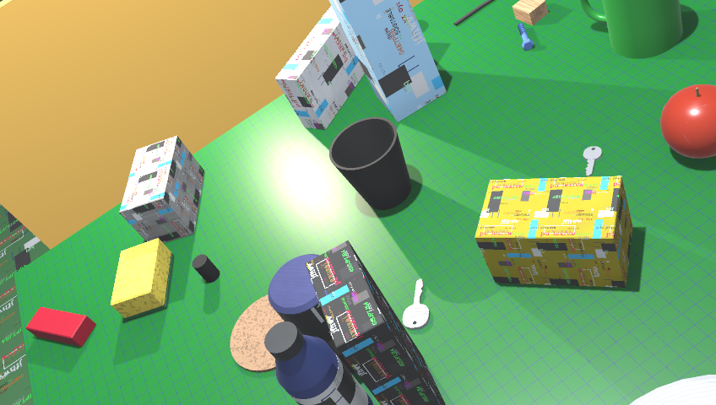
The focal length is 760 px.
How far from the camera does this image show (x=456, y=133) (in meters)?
0.92

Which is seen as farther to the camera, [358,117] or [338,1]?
[358,117]

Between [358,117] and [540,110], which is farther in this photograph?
[358,117]

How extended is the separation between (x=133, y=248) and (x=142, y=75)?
1.307 feet

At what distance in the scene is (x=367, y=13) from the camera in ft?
2.85

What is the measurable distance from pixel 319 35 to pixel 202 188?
264 millimetres

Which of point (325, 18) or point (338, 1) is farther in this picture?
point (325, 18)

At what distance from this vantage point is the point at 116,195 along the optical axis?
1.34 m

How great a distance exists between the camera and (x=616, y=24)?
861mm

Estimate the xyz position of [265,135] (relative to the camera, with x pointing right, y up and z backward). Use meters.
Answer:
(-0.131, 0.095, -1.070)

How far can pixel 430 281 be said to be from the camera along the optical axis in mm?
786

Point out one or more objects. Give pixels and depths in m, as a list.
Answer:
- sponge (143, 280): 0.906 m
- block (61, 326): 0.935 m

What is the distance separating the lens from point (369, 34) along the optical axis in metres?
0.88

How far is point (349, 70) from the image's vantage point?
1044 millimetres

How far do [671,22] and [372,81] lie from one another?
0.36 meters

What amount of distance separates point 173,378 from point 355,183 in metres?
0.29

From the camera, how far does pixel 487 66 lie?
979mm

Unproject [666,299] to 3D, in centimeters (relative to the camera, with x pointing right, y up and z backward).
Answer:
(27.3, -8.6, -67.0)
